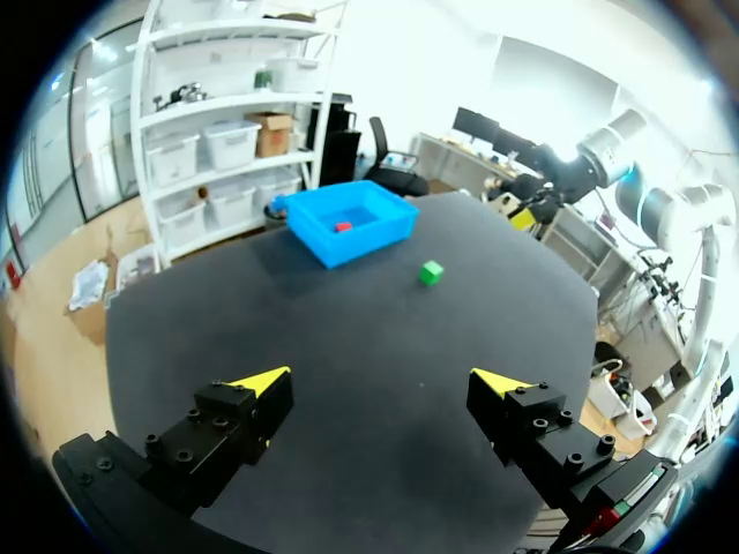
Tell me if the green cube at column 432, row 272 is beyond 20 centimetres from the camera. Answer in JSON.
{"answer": true}
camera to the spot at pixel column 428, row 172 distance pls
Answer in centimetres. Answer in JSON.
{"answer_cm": 301.5}
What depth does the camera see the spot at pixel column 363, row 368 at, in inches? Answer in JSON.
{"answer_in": 11.7}
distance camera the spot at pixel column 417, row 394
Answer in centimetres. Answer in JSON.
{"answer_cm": 28.7}
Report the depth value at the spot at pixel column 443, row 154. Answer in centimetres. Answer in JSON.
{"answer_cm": 290.2}
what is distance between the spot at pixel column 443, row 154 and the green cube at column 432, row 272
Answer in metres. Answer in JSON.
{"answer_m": 3.115}
